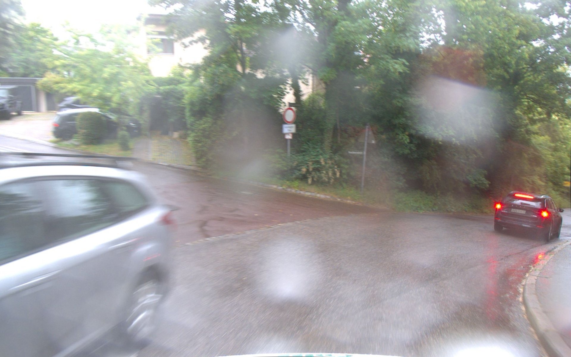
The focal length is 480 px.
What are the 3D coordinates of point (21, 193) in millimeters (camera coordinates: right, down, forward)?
(-1552, 100, 2775)

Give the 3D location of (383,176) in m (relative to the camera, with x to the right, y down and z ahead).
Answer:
(3.88, 0.03, 19.93)

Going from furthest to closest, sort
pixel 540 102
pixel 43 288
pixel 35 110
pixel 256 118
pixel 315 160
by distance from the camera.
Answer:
1. pixel 35 110
2. pixel 540 102
3. pixel 256 118
4. pixel 315 160
5. pixel 43 288

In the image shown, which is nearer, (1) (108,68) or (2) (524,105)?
(1) (108,68)

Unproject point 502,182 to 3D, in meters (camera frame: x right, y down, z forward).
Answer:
(14.67, 0.46, 33.25)

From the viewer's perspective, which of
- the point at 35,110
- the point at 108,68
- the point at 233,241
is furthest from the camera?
the point at 35,110

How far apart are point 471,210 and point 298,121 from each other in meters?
12.7

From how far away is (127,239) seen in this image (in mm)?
3579

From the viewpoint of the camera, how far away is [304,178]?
18690 millimetres

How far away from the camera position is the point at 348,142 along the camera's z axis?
19.4 metres

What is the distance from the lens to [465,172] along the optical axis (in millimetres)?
24944

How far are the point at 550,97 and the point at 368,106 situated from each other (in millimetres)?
14236

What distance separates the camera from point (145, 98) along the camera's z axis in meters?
24.8

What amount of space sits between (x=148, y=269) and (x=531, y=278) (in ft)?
20.7

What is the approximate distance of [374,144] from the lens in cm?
1938

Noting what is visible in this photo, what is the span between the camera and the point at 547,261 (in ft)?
32.1

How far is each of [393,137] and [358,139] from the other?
1.58 m

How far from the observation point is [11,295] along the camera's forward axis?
244 centimetres

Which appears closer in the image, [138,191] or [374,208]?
[138,191]

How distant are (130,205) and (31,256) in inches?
55.5

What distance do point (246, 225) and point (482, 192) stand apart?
2338 cm

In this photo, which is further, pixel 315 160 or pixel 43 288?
pixel 315 160

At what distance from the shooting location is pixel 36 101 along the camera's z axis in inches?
1529
